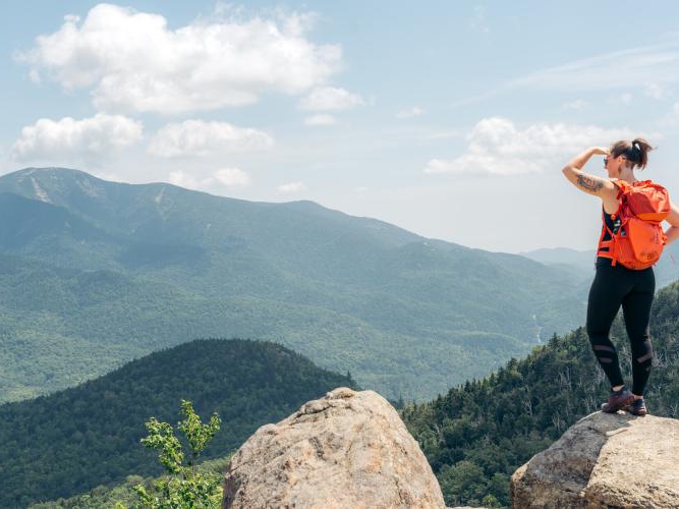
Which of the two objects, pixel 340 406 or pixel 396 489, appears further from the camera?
pixel 340 406

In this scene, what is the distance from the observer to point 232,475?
1078cm

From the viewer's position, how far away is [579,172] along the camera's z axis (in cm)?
1062

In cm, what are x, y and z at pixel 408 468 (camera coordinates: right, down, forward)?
(113, 352, 1015)

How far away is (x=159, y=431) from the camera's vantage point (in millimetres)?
30061

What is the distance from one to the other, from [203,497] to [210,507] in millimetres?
660

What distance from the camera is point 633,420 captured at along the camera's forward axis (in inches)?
425

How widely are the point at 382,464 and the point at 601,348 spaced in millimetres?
4676

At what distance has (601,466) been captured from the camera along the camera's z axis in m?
9.51

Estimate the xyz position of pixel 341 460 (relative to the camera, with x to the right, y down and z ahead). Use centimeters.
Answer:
(3, 328, 981)

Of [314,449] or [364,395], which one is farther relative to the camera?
[364,395]

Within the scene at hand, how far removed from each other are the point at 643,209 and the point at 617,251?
81 centimetres

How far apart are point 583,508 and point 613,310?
11.3ft

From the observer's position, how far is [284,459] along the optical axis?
10022 mm

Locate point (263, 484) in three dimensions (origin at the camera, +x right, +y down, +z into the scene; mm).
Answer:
(-1212, 3637, 9768)

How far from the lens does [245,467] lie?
1062 centimetres

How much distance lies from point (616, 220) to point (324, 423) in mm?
6101

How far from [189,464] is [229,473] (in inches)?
818

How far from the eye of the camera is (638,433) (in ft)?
33.4

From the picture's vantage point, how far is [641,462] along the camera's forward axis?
30.3ft

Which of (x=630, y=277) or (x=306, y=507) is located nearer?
(x=306, y=507)
